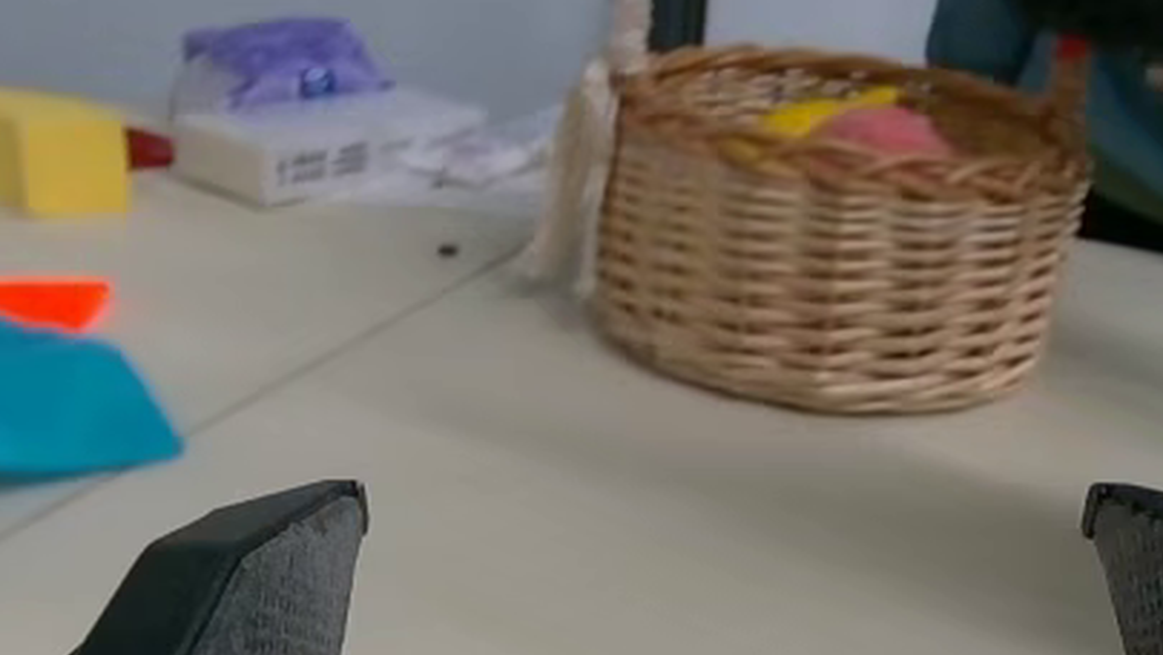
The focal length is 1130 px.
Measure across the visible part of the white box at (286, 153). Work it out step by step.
True size ≈ 18.8 cm
Edges: (176, 167), (472, 131)
Apparent size = √((472 − 176)² + (167 − 131)²) = 298 px
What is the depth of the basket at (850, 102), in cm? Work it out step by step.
True size ≈ 19.5 cm
Edges: (615, 32), (1090, 175)
Apparent size = √((1090 − 615)² + (175 − 32)²) = 496 px
Depth = focal length × true size / apparent size = 1130 × 19.5 / 496 = 44.4 cm
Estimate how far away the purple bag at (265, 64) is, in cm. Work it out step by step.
True size ≈ 12.1 cm
Edges: (183, 75), (365, 51)
Apparent size = √((365 − 183)² + (75 − 51)²) = 184 px
Depth = focal length × true size / apparent size = 1130 × 12.1 / 184 = 74.3 cm
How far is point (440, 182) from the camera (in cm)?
68.8
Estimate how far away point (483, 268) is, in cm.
55.3
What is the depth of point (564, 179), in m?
0.504
